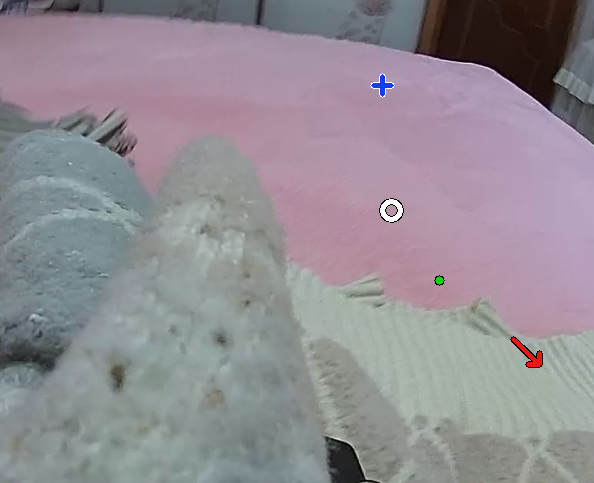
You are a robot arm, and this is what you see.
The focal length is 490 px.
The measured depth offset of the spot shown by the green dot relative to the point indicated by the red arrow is 70 millimeters.
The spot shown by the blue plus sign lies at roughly 944 millimeters from the camera.
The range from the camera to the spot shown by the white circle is 457 millimeters.
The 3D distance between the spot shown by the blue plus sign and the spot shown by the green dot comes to 670 millimeters.
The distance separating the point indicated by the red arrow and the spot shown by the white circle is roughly 207 millimeters.
